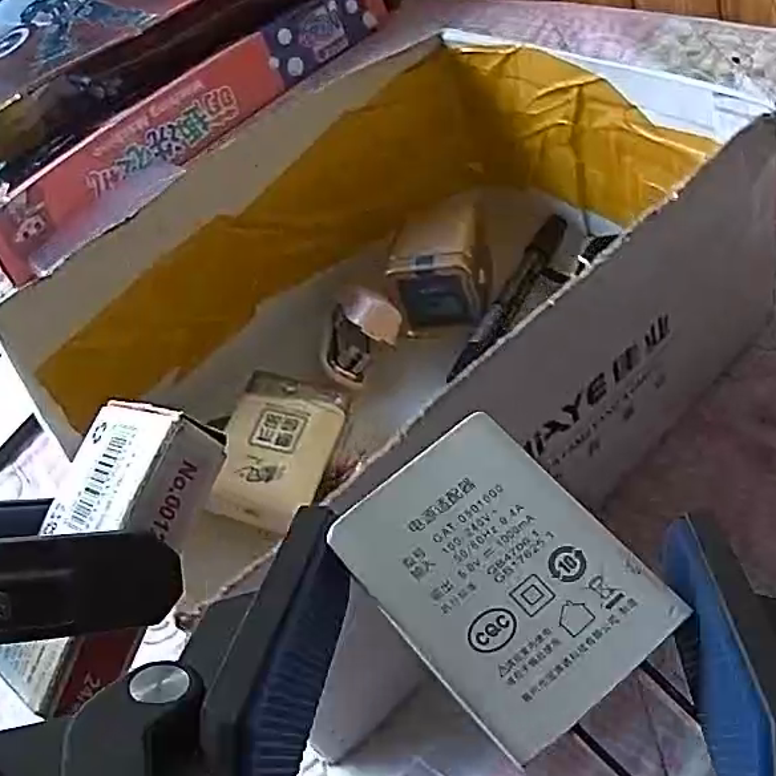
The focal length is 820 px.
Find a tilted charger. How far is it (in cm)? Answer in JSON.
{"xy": [505, 598], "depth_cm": 10.1}
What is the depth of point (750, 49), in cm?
63.6
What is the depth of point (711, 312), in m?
0.337
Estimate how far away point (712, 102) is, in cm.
35.3
